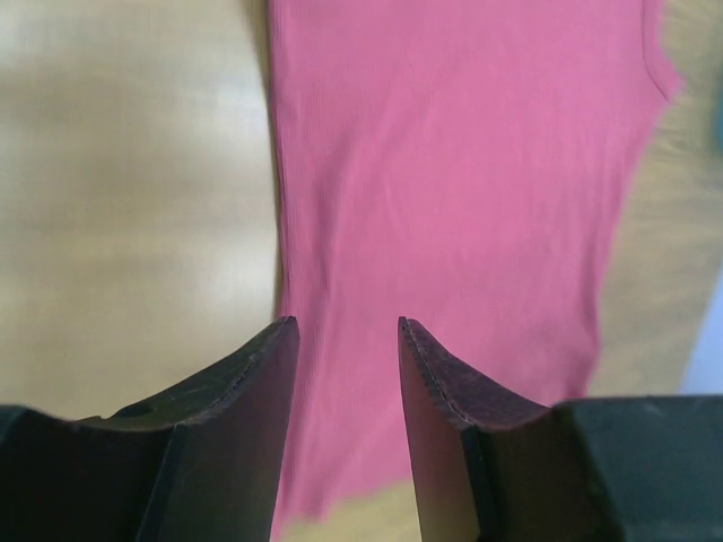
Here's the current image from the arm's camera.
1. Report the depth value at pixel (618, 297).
Roughly 45.4 cm.
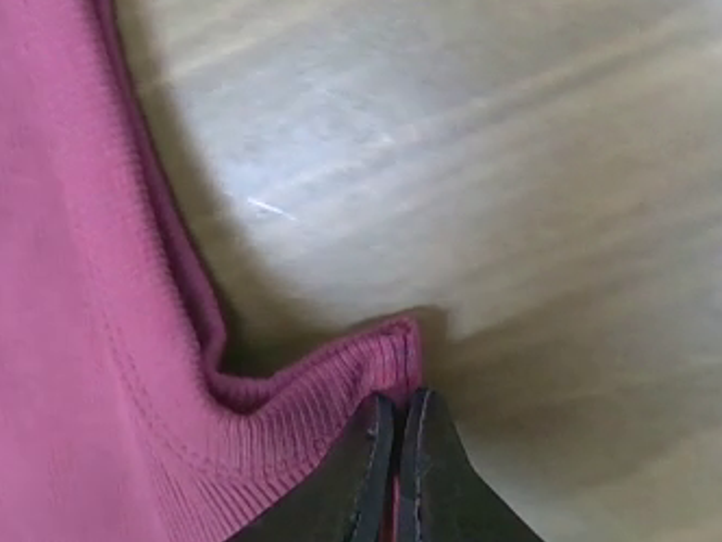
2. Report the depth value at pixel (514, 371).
Roughly 14.9 cm.
